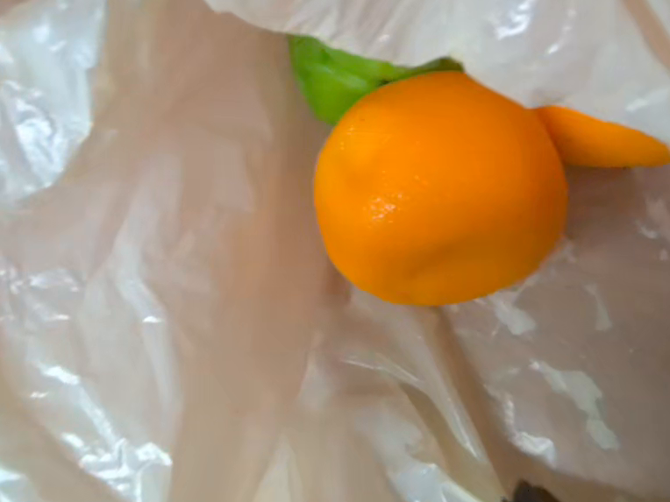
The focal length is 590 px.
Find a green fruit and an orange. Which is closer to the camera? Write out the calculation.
Green fruit: at (337, 77), depth: about 20.5 cm
Orange: at (442, 190), depth: about 16.2 cm
Compare the depths: 16.2 < 20.5
Answer: orange
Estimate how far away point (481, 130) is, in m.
0.16
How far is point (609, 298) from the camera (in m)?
0.20
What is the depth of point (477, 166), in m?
0.16
